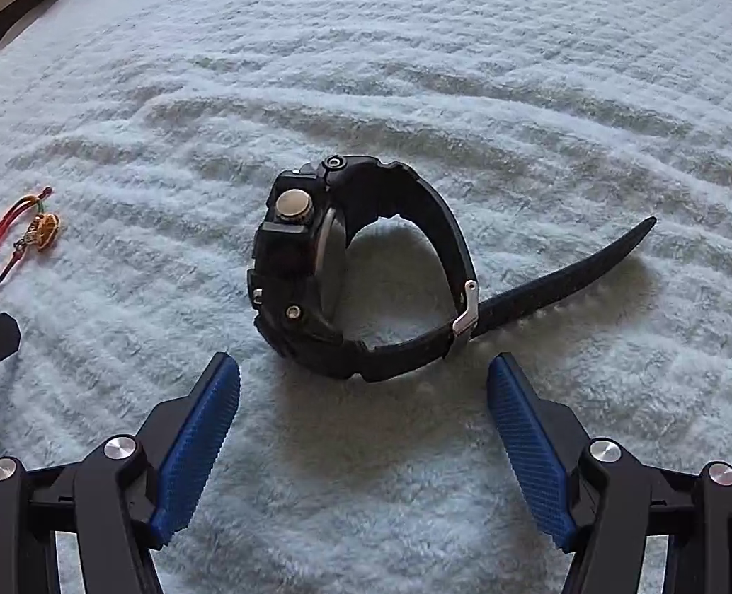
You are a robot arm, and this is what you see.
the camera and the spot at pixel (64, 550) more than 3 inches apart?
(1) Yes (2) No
(1) Yes
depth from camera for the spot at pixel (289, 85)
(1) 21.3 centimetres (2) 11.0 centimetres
(1) 21.3 centimetres
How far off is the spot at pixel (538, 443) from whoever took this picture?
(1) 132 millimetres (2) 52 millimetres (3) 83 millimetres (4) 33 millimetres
(3) 83 millimetres
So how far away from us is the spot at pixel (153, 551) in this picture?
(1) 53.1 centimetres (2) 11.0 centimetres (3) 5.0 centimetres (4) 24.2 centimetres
(2) 11.0 centimetres
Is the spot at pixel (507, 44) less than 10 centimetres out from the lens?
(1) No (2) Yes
(1) No
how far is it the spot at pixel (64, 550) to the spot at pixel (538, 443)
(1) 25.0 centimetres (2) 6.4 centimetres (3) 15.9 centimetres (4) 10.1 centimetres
(3) 15.9 centimetres
